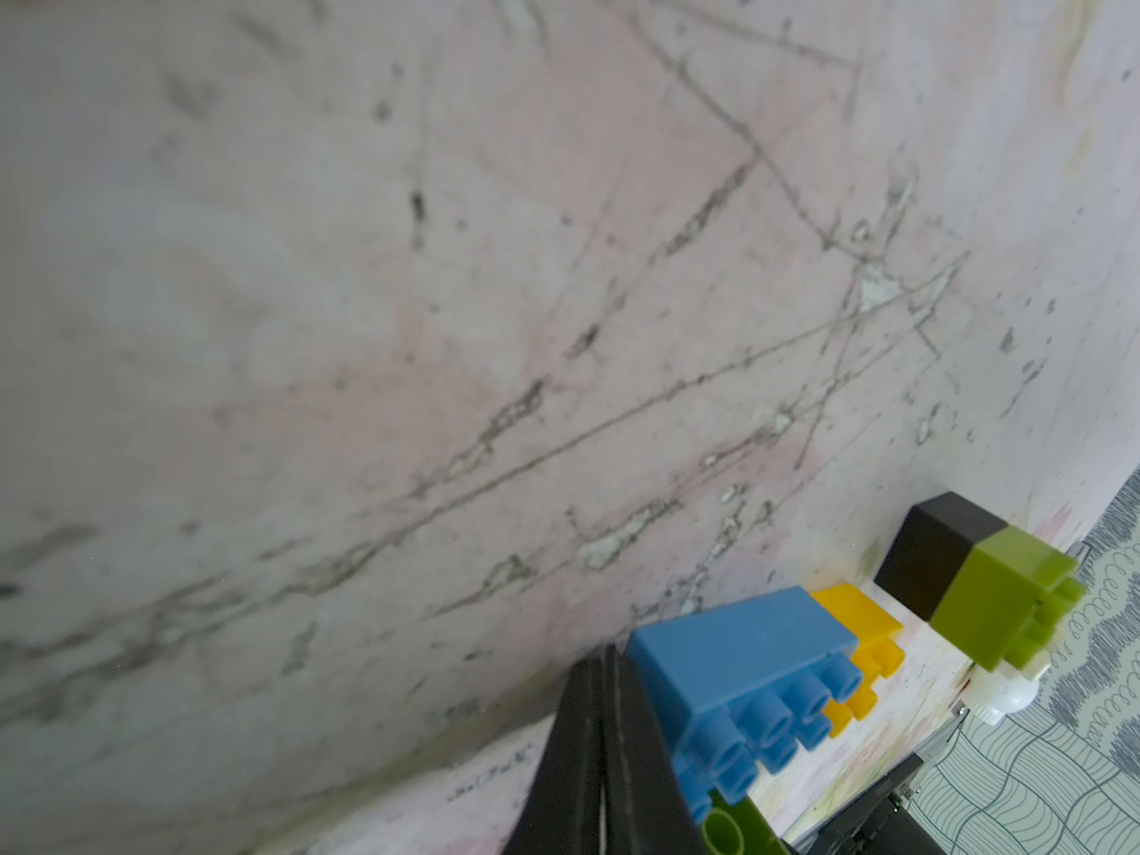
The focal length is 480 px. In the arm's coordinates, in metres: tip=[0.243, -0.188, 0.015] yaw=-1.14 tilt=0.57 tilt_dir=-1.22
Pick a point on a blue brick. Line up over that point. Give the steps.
Blue brick: pixel (744, 665)
Spot straight below the gripper: (595, 675)
Error right in the image ≈ 0.026 m
Error up in the image ≈ 0.002 m
Image right, in the arm's axes = (cos(yaw), sin(yaw)) = (cos(-1.14), sin(-1.14)) = (0.418, -0.909)
Image up, in the arm's axes = (-sin(yaw), cos(yaw)) = (0.909, 0.418)
Move = error right * image right + error up * image up = 0.026 * (0.418, -0.909) + 0.002 * (0.909, 0.418) = (0.013, -0.023) m
Goal = tip + move = (0.243, -0.188) + (0.013, -0.023) = (0.256, -0.211) m
Distance to move = sqrt(0.013^2 + (-0.023)^2) = 0.026 m
Lined up already (within 0.02 m)? 0.026 >= 0.02, so no
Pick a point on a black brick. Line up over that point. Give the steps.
Black brick: pixel (935, 556)
Spot straight below the gripper: (595, 675)
Error right in the image ≈ 0.121 m
Error up in the image ≈ -0.022 m (as if seen from straight overhead; perspective puts the point's pixel above the landing spot)
Image right, in the arm's axes = (cos(yaw), sin(yaw)) = (cos(-1.14), sin(-1.14)) = (0.418, -0.909)
Image up, in the arm's axes = (-sin(yaw), cos(yaw)) = (0.909, 0.418)
Move = error right * image right + error up * image up = 0.121 * (0.418, -0.909) + (-0.022) * (0.909, 0.418) = (0.031, -0.119) m
Goal = tip + move = (0.243, -0.188) + (0.031, -0.119) = (0.274, -0.307) m
Distance to move = sqrt(0.031^2 + (-0.119)^2) = 0.123 m
Lined up already (within 0.02 m)? 0.123 >= 0.02, so no
